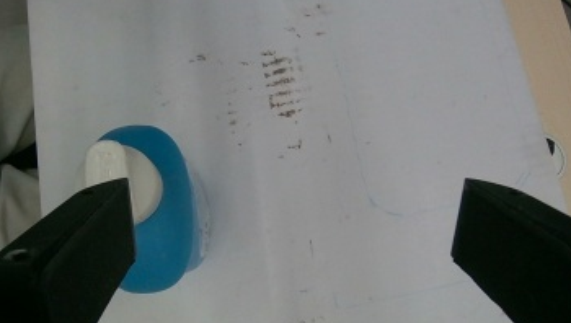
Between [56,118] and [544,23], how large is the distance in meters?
0.544

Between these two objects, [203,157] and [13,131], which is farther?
[13,131]

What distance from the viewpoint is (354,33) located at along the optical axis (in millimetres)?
381

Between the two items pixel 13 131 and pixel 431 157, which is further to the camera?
pixel 13 131

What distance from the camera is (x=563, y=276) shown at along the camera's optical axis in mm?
68

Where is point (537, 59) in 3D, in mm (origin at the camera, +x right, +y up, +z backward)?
(286, 116, -426)

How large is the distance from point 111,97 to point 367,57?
26.0 centimetres

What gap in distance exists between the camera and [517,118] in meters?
0.388

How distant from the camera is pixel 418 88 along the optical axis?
379 mm

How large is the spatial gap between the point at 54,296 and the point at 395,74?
0.373m

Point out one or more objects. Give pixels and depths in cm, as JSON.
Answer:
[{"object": "bottle", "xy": [163, 222], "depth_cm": 15.6}]

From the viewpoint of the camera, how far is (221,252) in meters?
0.318

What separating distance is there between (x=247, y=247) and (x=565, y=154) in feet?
1.193

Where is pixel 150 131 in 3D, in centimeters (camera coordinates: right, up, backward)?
(-6.7, 1.5, -17.4)

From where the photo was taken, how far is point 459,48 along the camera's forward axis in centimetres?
39.5

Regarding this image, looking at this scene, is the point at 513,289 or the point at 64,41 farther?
the point at 64,41

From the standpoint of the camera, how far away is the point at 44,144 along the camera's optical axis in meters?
0.315

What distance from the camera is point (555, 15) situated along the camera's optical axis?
0.445 m
